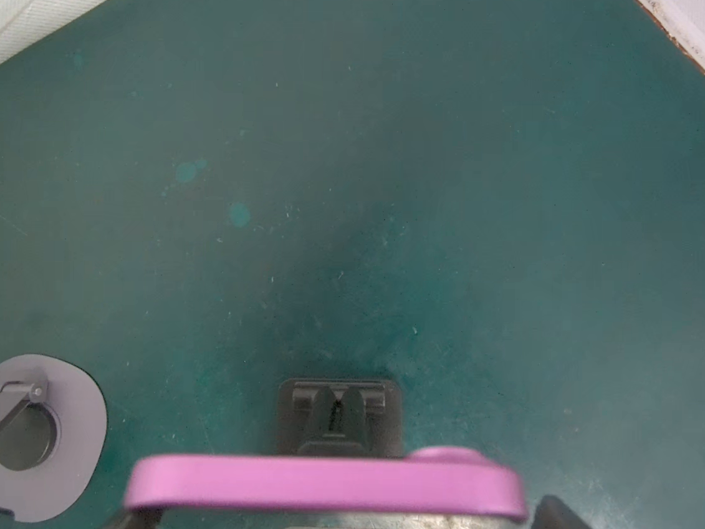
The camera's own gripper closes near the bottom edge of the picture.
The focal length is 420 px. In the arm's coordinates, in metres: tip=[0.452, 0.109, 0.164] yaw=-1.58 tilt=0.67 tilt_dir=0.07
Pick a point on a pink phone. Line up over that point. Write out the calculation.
Pink phone: pixel (320, 481)
Going straight down, the gripper lands at: (354, 431)
Gap right in the image ≈ -0.001 m
Gap up in the image ≈ 0.015 m (measured parallel to the ground, though from here the point appears below the landing spot)
Image right, in the arm's axes = (cos(yaw), sin(yaw)) = (cos(-1.58), sin(-1.58)) = (-0.009, -1.000)
Image up, in the arm's axes = (-sin(yaw), cos(yaw)) = (1.000, -0.009)
Move = gap right · image right + gap up · image up = -0.001 · (-0.009, -1.000) + 0.015 · (1.000, -0.009) = (0.015, 0.001) m
Target = tip + move = (0.452, 0.109) + (0.015, 0.001) = (0.467, 0.110) m
Distance to move = √(0.015² + 0.001²) = 0.015 m
Lined up to begin with (within 0.02 m)? 0.015 < 0.02, so yes
